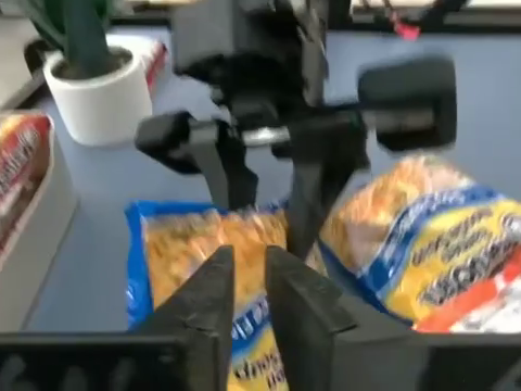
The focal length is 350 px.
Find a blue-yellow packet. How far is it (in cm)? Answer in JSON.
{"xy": [428, 229], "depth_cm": 23.6}
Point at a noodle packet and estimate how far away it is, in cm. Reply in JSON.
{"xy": [510, 303], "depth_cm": 19.9}
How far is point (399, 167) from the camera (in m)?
0.278
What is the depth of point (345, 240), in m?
0.250
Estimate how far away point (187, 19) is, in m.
0.167
